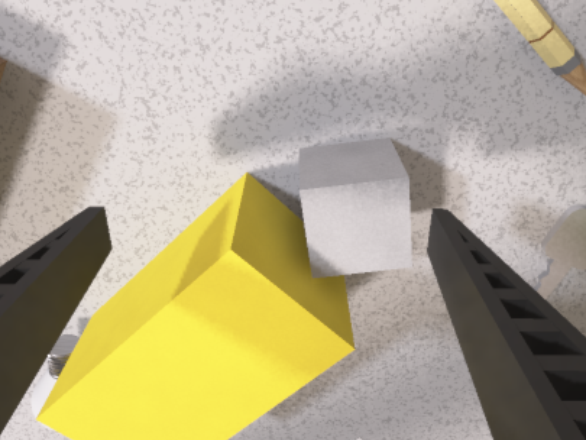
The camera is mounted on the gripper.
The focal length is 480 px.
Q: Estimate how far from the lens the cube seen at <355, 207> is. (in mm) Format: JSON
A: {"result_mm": 140}
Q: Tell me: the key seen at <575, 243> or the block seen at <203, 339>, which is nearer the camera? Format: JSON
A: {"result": "block"}
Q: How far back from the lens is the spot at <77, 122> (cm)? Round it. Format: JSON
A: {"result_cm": 16}
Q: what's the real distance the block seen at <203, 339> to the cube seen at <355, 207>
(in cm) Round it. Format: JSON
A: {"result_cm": 6}
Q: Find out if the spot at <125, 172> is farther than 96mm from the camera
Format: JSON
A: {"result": true}
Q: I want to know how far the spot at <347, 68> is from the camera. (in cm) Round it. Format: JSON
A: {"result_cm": 15}
